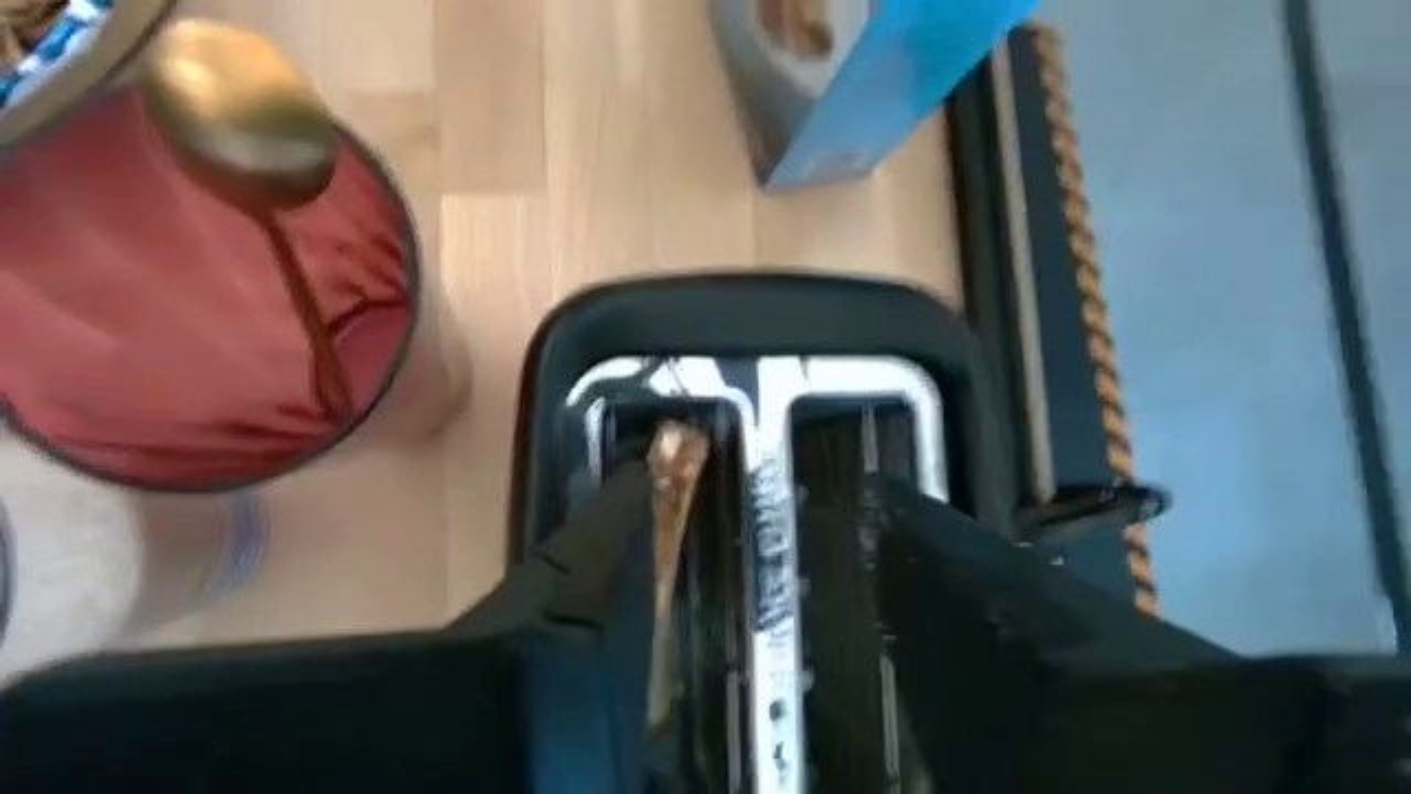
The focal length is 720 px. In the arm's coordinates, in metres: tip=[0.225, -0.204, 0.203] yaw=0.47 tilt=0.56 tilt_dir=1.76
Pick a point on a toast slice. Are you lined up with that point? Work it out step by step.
Toast slice: at (675, 468)
Spot straight below the gripper: (706, 516)
Gap right in the image ≈ -0.008 m
Gap up in the image ≈ 0.010 m
Image right, in the arm's axes = (cos(yaw), sin(yaw)) = (cos(0.47), sin(0.47)) = (0.892, 0.453)
Image up, in the arm's axes = (-sin(yaw), cos(yaw)) = (-0.453, 0.892)
Move = gap right × image right + gap up × image up = -0.008 × (0.892, 0.453) + 0.010 × (-0.453, 0.892) = (-0.012, 0.005) m
Goal = tip + move = (0.225, -0.204) + (-0.012, 0.005) = (0.213, -0.199) m
Length of the move = √((-0.012)² + 0.005²) = 0.013 m
Lined up (within 0.02 m)? 0.013 < 0.02, so yes
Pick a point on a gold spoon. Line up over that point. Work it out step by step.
Gold spoon: at (232, 111)
Spot straight below the gripper: (706, 516)
Gap right in the image ≈ -0.103 m
Gap up in the image ≈ 0.084 m
Image right, in the arm's axes = (cos(yaw), sin(yaw)) = (cos(0.47), sin(0.47)) = (0.892, 0.453)
Image up, in the arm's axes = (-sin(yaw), cos(yaw)) = (-0.453, 0.892)
Move = gap right × image right + gap up × image up = -0.103 × (0.892, 0.453) + 0.084 × (-0.453, 0.892) = (-0.130, 0.028) m
Goal = tip + move = (0.225, -0.204) + (-0.130, 0.028) = (0.095, -0.176) m
Length of the move = √((-0.130)² + 0.028²) = 0.133 m
Lined up to begin with (within 0.02 m)? 0.133 ≥ 0.02, so no
